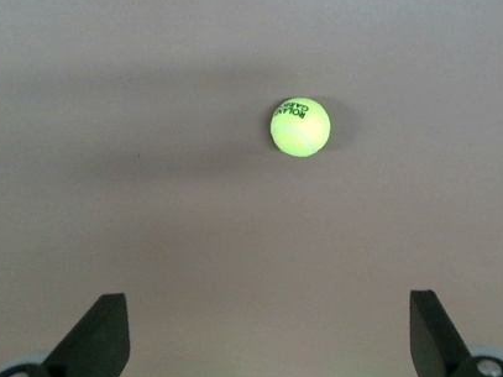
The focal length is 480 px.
(1) Is the yellow-green tennis ball located at (x=302, y=122) small enough across to fit a 5 centimeters opening?
Solution: no
(2) Camera distance of the yellow-green tennis ball located at (x=302, y=122)? (in centimeters)
Solution: 52.5 centimeters
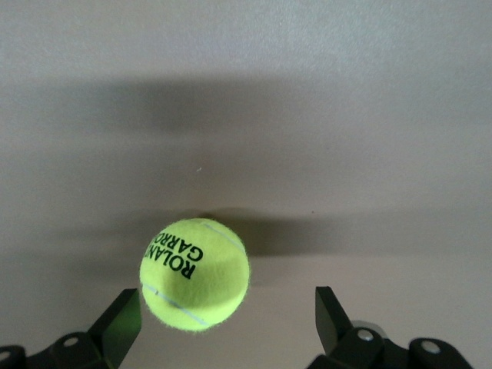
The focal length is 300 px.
(3) Camera distance of the yellow-green tennis ball? (in centimeters)
Solution: 16.2 centimeters
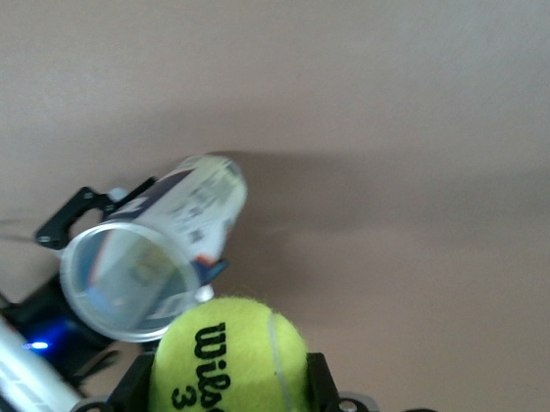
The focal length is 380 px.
(4) Camera distance of the yellow-green tennis ball? (in centimeters)
Solution: 12.7 centimeters
